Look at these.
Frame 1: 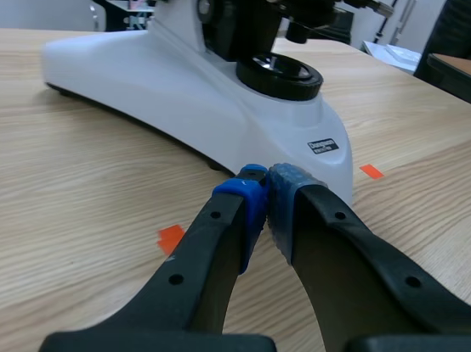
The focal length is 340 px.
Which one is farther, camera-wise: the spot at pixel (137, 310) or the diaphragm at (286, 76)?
the diaphragm at (286, 76)
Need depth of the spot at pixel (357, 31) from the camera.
2339 mm
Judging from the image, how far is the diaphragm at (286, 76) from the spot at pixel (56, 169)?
170 mm
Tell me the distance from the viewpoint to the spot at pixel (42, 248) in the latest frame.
179 mm
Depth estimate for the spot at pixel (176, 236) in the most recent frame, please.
206 mm
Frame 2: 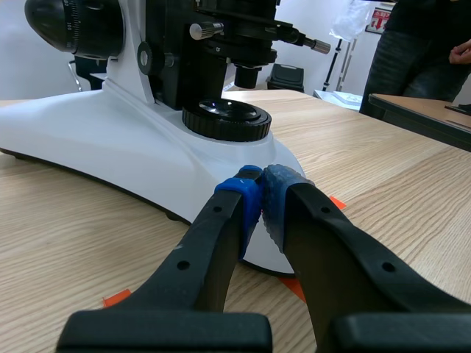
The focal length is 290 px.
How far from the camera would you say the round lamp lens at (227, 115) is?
191 mm
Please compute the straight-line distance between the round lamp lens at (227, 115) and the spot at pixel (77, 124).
125 mm
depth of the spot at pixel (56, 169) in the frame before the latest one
232 mm
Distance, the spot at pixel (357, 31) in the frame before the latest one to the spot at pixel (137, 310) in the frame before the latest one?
2651 mm
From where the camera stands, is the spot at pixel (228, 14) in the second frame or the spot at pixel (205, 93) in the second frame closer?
the spot at pixel (228, 14) in the second frame
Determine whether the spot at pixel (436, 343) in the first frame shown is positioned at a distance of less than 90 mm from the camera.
yes
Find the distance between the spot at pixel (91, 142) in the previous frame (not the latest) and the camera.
265 mm
